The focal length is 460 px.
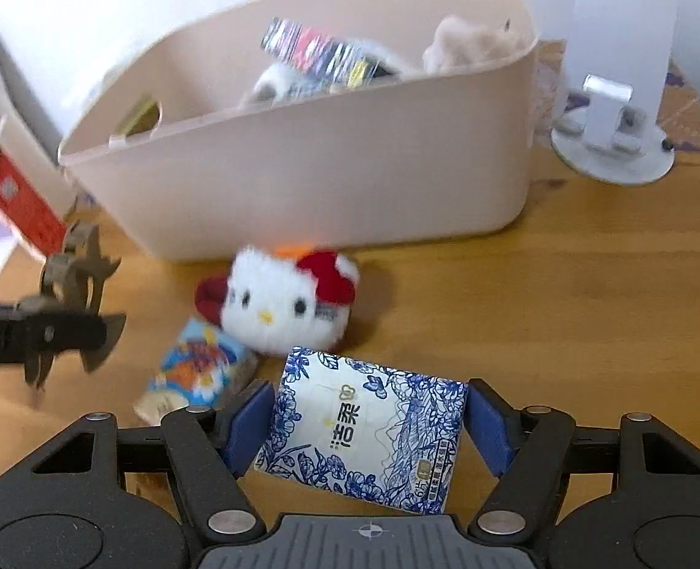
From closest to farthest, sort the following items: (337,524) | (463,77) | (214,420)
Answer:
(337,524), (214,420), (463,77)

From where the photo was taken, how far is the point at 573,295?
184 mm

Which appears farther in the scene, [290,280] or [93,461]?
[290,280]

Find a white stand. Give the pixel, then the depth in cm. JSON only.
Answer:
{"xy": [611, 124], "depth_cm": 18.4}

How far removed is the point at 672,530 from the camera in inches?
1.75

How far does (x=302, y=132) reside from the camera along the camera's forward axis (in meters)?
0.161

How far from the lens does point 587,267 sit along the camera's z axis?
7.47 inches

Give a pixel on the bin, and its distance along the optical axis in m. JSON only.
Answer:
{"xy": [312, 179], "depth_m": 0.184}

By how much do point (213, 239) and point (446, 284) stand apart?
0.118 m

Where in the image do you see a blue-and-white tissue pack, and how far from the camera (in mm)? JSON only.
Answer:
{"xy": [367, 429], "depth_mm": 114}

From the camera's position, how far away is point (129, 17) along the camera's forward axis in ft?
1.201

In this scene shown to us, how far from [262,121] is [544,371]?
14.6 centimetres

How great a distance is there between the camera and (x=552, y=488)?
0.062 meters

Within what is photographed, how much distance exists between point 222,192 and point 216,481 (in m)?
0.150

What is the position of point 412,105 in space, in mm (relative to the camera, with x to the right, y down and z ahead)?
(21, -62, 147)

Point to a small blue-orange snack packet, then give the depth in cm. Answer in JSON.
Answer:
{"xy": [202, 368], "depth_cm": 18.5}

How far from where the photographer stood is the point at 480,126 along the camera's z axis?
15.3cm

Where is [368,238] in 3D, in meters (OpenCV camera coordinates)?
(0.009, -0.022, 0.216)

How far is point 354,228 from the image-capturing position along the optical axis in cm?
21.1

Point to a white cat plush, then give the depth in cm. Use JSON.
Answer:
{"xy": [281, 304], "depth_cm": 17.5}

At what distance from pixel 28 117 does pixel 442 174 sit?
586 mm
